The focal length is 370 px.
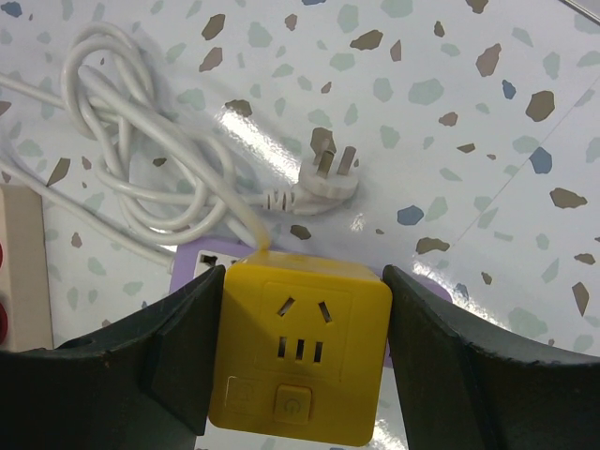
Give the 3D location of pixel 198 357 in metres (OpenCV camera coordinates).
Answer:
(-0.033, 0.038, 0.110)

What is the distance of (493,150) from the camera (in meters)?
0.218

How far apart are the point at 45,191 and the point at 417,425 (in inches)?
11.23

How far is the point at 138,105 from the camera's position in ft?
0.718

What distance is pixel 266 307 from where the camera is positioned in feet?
0.397

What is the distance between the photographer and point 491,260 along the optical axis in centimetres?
21.7

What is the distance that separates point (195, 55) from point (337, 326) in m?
0.218

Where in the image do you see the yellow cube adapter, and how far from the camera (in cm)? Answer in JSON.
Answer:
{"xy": [300, 352], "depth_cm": 12.1}

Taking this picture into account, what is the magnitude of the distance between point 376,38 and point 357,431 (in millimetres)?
219

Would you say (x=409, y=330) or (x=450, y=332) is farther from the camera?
(x=409, y=330)

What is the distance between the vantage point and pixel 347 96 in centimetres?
23.3

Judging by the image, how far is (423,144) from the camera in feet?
0.738

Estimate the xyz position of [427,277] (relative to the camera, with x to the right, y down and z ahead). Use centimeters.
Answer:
(7.2, 2.8, 22.3)

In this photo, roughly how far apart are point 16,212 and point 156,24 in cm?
16.1

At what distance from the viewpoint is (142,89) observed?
0.761ft

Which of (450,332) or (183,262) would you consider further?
(183,262)

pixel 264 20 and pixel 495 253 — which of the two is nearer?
pixel 495 253

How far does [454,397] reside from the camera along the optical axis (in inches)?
2.98
